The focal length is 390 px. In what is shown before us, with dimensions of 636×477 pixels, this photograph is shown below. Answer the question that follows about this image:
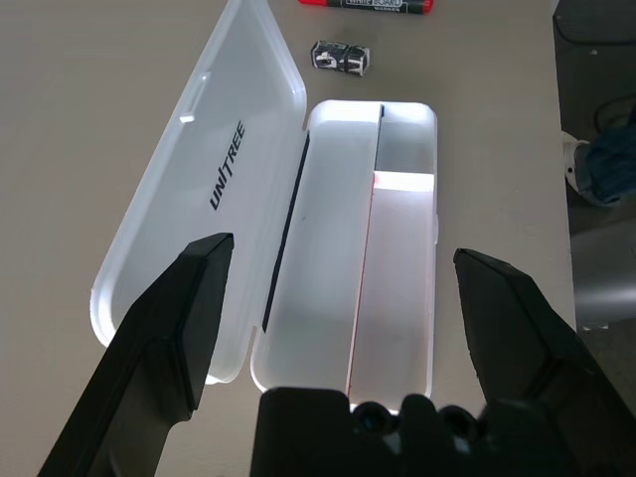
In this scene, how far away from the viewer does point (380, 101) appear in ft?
0.988

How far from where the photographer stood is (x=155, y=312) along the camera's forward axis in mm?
83

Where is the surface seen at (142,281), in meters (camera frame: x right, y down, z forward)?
(-0.061, 0.014, 0.136)

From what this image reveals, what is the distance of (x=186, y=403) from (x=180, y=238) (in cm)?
8.3

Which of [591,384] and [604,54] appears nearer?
[591,384]

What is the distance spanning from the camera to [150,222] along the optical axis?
0.141 metres

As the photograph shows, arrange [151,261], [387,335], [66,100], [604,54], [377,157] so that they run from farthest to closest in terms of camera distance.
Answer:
[604,54], [66,100], [377,157], [387,335], [151,261]

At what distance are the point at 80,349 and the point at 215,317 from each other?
0.553 feet

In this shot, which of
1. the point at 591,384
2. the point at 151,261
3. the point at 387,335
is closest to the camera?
the point at 591,384

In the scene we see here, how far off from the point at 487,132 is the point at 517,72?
68mm

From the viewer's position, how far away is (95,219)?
0.279 meters

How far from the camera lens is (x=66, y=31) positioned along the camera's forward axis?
44.0cm

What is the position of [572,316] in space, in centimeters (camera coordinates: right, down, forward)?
(12.7, 3.7, 19.0)

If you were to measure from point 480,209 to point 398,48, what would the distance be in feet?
0.580

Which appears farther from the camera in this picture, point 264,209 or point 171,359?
point 264,209

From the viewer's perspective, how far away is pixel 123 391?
0.067 m

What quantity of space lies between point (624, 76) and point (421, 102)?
4.610 ft

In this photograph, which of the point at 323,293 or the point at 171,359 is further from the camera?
the point at 323,293

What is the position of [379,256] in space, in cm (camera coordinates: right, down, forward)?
(3.7, 0.9, 22.7)

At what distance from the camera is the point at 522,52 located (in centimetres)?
30.1

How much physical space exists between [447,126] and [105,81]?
1.049 ft

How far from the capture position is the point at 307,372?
19.8cm

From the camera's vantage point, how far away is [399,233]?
23.2cm
